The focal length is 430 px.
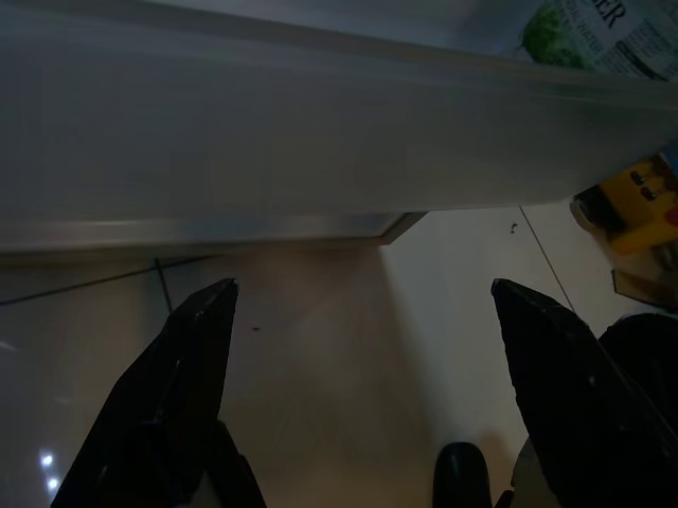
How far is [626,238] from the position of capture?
33.42 inches

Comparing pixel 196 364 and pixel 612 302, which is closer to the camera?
pixel 196 364

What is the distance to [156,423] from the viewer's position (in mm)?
66

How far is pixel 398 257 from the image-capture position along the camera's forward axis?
662 millimetres

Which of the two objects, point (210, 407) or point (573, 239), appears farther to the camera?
point (573, 239)

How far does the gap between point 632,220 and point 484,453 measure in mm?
552

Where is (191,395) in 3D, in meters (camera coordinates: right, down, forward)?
(-0.027, 0.025, 0.076)

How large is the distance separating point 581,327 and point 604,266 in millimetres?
893

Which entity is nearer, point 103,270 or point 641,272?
point 103,270

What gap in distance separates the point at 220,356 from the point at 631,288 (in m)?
0.959

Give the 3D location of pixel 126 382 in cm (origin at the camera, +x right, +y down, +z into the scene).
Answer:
(-3.7, 2.2, 7.4)

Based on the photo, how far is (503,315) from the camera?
0.108 meters

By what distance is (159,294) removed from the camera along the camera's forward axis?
1.651 feet

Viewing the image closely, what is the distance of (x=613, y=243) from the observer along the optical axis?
0.868 meters

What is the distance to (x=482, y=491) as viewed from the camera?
562mm

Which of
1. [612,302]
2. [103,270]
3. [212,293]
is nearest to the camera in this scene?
[212,293]

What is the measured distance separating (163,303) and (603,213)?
2.714 ft

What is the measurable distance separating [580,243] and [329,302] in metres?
0.553

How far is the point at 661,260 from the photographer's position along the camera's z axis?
0.904 metres

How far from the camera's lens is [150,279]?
1.657 ft

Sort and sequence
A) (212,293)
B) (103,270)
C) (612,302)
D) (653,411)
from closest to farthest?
1. (653,411)
2. (212,293)
3. (103,270)
4. (612,302)

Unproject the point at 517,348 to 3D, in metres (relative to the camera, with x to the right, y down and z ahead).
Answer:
(0.040, 0.022, 0.099)
